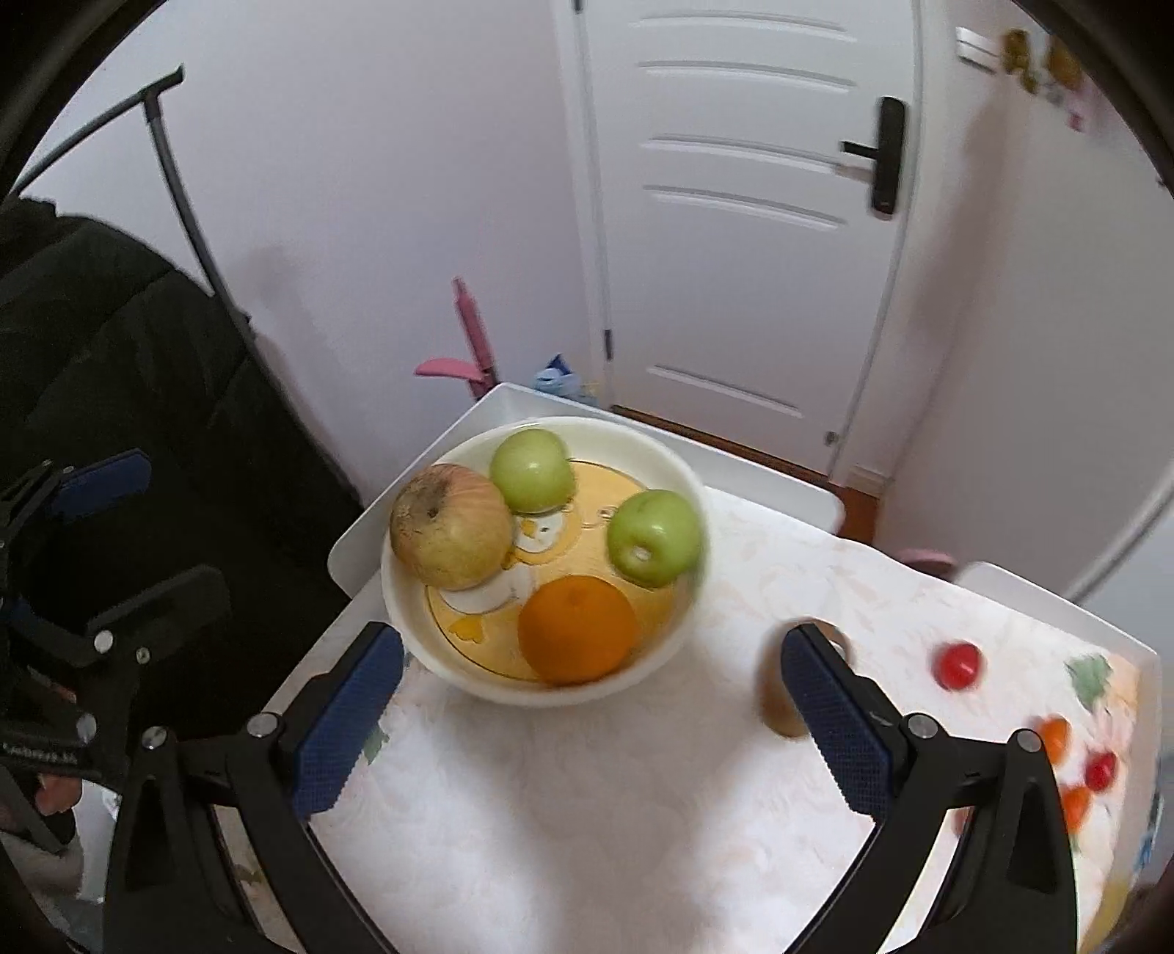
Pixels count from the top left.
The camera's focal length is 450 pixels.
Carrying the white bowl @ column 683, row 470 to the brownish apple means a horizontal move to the left in the frame.
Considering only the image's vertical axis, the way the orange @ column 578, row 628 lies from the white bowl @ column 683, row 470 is down.
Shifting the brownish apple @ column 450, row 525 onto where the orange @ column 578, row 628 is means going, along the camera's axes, 6.6 centimeters right, 4.5 centimeters down and 2.3 centimeters back.
